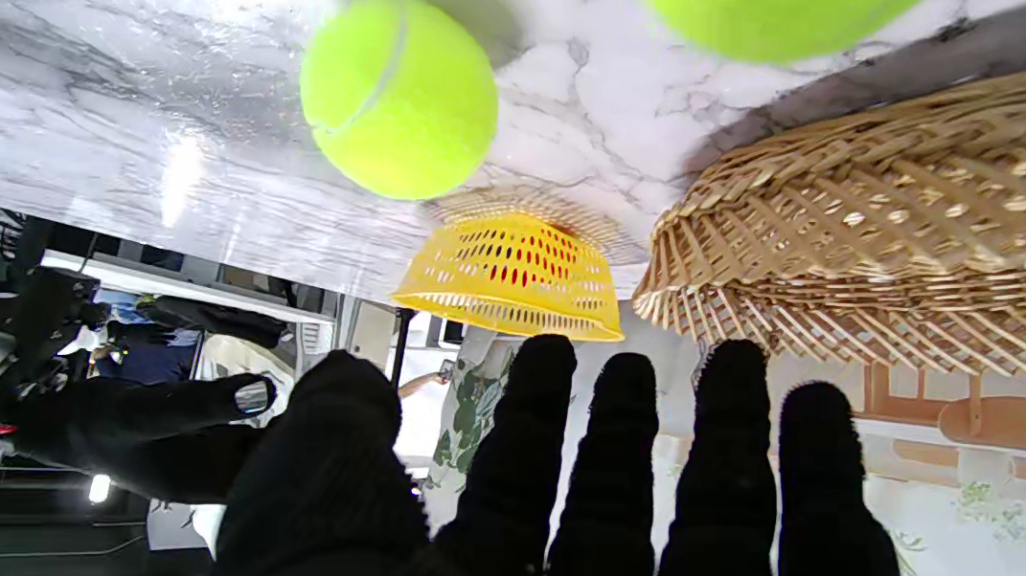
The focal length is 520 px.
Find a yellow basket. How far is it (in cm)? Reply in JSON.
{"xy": [506, 276], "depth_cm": 34.0}
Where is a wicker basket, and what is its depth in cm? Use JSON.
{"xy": [962, 228], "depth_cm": 14.4}
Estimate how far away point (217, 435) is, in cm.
30.8
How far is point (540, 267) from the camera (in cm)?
35.1
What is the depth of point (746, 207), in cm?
20.9
